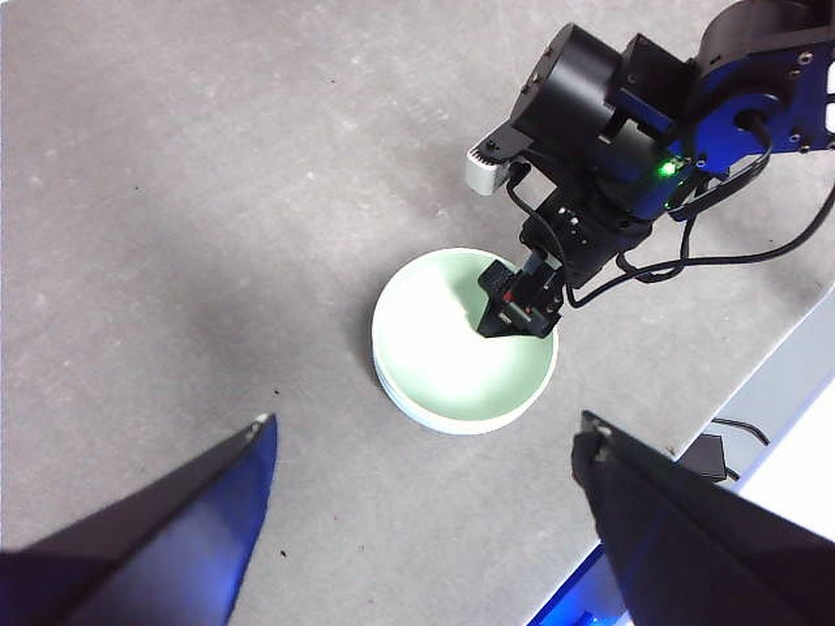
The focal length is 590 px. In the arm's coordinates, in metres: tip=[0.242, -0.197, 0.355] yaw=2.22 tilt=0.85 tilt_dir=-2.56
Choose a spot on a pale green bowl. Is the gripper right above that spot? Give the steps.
Pale green bowl: at (462, 384)
Spot straight below the gripper: (391, 572)
Gap right in the picture ≈ 0.054 m
Gap up in the picture ≈ 0.139 m
Picture right, in the arm's axes = (cos(yaw), sin(yaw)) = (cos(2.22), sin(2.22)) = (-0.605, 0.797)
Picture up, in the arm's axes = (-sin(yaw), cos(yaw)) = (-0.797, -0.605)
Move = gap right × picture right + gap up × picture up = 0.054 × (-0.605, 0.797) + 0.139 × (-0.797, -0.605) = (-0.143, -0.041) m
New position = tip + move = (0.242, -0.197) + (-0.143, -0.041) = (0.099, -0.238) m
Length of the move = √((-0.143)² + (-0.041)²) = 0.149 m
Lined up (within 0.02 m)? 0.149 ≥ 0.02, so no
